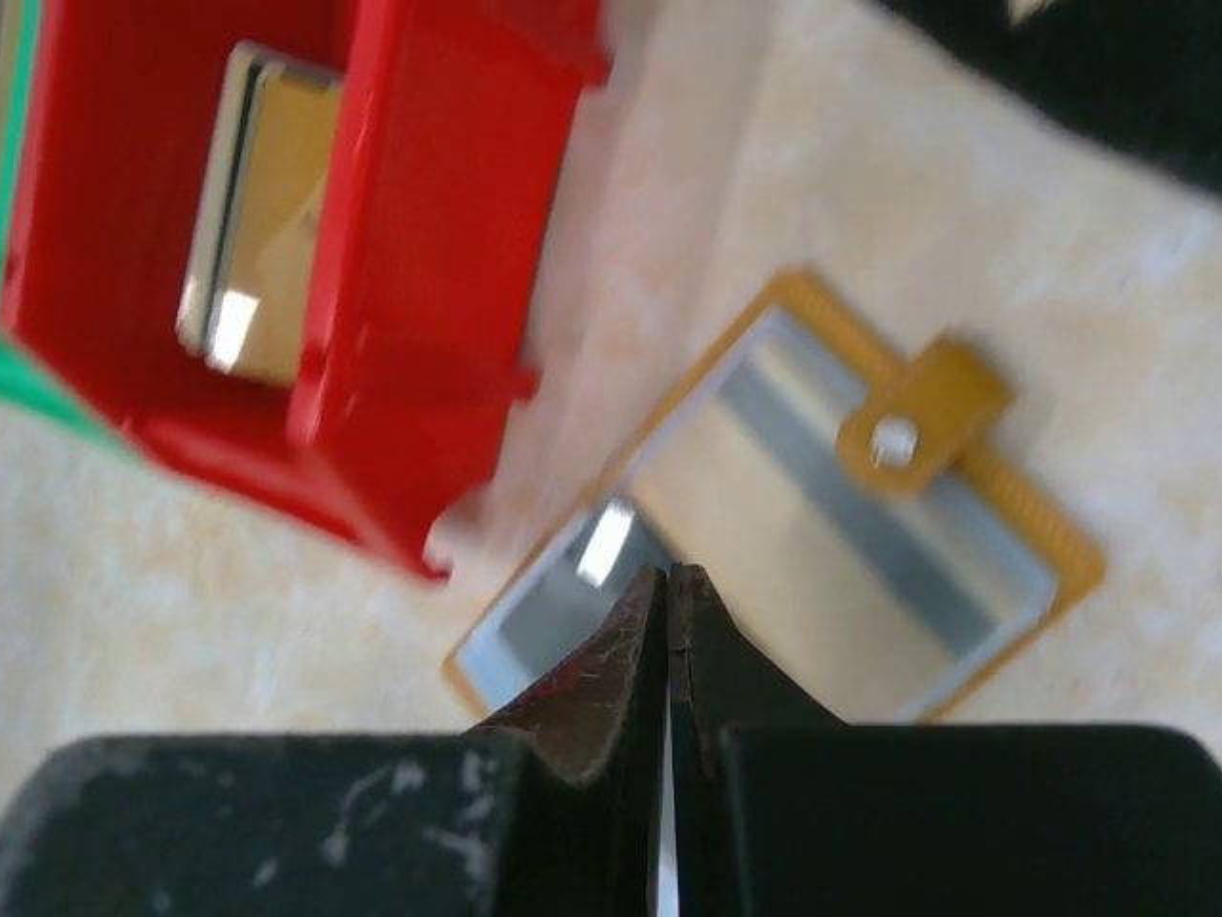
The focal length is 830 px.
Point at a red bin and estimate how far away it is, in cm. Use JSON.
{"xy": [359, 447], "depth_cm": 18.3}
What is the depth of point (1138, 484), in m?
0.18
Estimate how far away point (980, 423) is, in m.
0.17
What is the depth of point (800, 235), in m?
0.21
